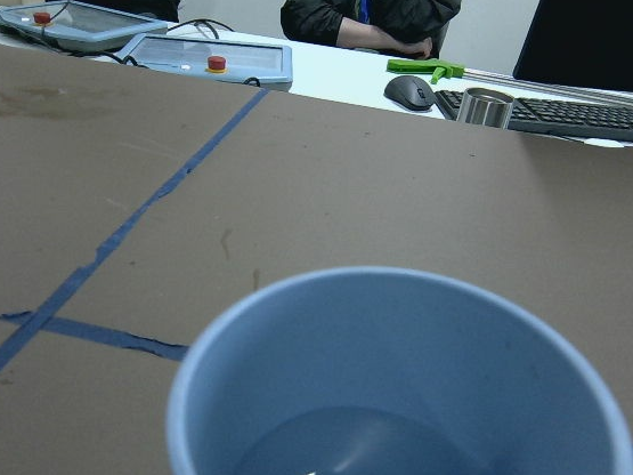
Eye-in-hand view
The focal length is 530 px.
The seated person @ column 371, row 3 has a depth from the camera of 1427 mm.
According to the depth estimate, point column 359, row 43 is 1386 mm from the camera.
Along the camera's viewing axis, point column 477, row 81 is 1116 mm out.
